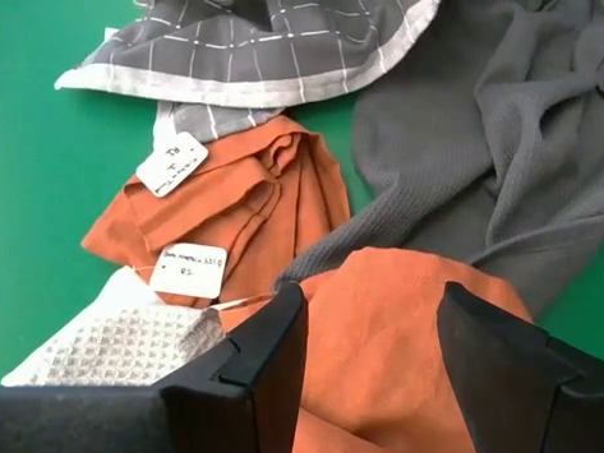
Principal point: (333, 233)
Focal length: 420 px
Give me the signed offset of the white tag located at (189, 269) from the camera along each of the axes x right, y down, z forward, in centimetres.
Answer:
(-9.9, 2.5, 28.5)
